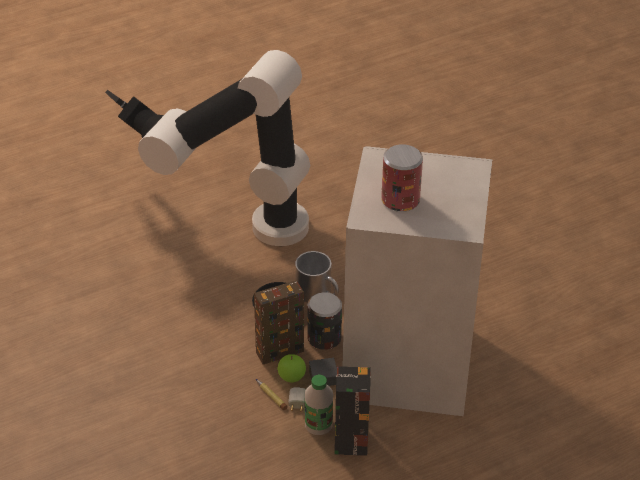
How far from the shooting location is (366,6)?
409.1 cm

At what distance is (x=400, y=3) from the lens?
410.4cm

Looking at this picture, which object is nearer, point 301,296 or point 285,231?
point 301,296

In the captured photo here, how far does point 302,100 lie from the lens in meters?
3.762

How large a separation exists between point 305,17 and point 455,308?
152.8cm

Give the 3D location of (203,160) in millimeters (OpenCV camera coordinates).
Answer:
(-292, -199, 3576)

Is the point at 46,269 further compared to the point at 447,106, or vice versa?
the point at 447,106

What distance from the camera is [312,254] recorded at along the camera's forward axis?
321.4 centimetres

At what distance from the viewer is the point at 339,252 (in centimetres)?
333.2

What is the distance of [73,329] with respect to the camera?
3.143 meters

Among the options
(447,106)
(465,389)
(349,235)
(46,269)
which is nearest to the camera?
(349,235)

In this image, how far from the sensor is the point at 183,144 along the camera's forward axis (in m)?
3.102

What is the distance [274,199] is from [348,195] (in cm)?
28.4

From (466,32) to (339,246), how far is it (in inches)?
37.63

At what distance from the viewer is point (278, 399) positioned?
9.781 feet

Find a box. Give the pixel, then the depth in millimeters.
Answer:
[279, 321], 3002 millimeters

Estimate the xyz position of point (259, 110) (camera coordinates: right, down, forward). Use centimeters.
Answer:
(-13.2, -28.2, 310.2)

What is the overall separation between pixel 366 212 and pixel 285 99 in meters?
0.501
